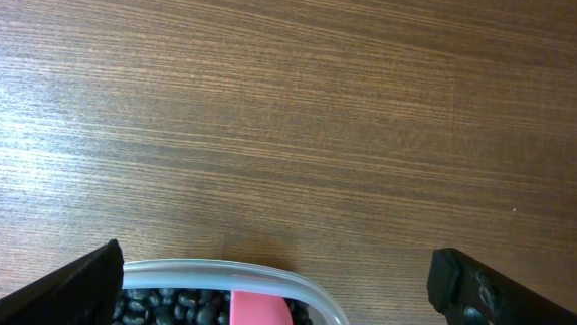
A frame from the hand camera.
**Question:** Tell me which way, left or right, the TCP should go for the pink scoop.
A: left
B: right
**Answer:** A

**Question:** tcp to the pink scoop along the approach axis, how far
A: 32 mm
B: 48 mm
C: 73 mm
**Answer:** B

